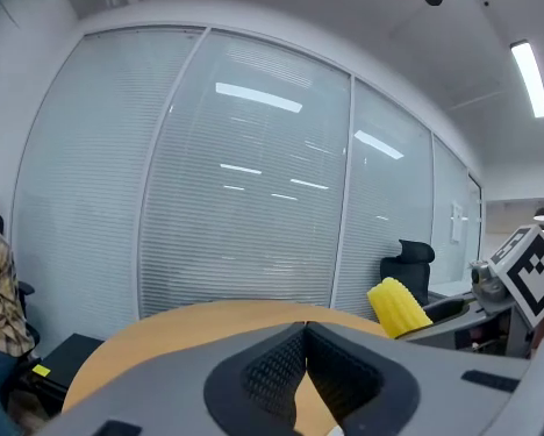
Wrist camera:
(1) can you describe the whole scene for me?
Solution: a gripper with dark textured fingers is in the foreground, above a light wood table with a curved edge. a bumpy yellow object that looks like corn is to the right, with a black office chair behind it and a black and white marker at the far right. tall glass panels with blinds fill the background, reflecting the ceiling lights.
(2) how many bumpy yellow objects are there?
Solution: just one
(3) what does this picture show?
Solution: a gripper's view over a rounded wooden table in an office-like room, with a bumpy yellow object near the gripper and glass panels with blinds behind.
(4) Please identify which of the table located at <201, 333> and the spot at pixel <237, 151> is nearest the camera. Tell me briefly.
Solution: The table located at <201, 333>, it seems.
